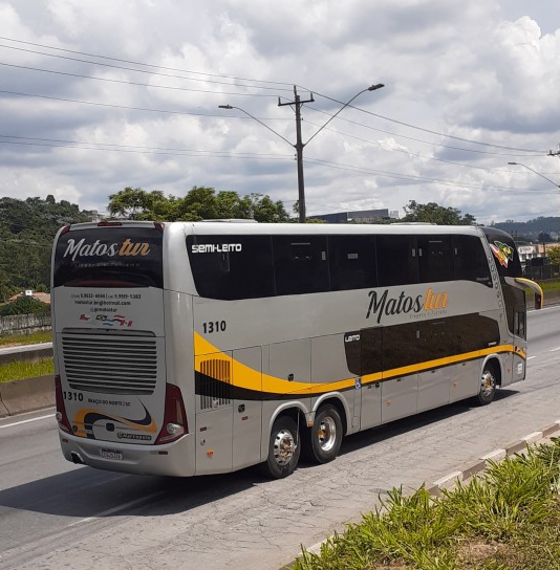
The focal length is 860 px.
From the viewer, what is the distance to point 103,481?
12.6 meters

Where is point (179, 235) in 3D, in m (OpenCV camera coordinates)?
(-1.26, -0.62, 10.80)

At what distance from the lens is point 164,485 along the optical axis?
12.3 meters

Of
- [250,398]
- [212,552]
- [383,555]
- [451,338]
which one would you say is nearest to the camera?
[383,555]

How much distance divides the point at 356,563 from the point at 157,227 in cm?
511

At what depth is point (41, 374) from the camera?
2254 centimetres

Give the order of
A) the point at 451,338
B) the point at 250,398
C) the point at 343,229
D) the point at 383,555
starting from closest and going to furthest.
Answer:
the point at 383,555, the point at 250,398, the point at 343,229, the point at 451,338

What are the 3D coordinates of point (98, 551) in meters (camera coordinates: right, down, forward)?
(-1.94, 2.85, 9.28)

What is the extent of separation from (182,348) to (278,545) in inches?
106

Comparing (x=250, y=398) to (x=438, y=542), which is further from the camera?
(x=250, y=398)

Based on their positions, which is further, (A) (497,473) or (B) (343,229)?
(B) (343,229)

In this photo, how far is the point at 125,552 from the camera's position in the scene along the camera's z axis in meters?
9.24

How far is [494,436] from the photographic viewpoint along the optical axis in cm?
1461

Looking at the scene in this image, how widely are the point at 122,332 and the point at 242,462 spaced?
235cm

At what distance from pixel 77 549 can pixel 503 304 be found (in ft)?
37.6

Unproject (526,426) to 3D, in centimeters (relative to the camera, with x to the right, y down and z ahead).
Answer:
(435, 250, 1522)

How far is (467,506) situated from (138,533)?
3787 millimetres

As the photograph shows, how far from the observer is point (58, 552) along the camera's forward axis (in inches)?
365

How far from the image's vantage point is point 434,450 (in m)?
13.8

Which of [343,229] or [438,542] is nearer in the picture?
[438,542]

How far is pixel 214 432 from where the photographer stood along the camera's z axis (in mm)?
11004

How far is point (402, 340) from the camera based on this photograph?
14783mm

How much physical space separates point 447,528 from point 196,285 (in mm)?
4492
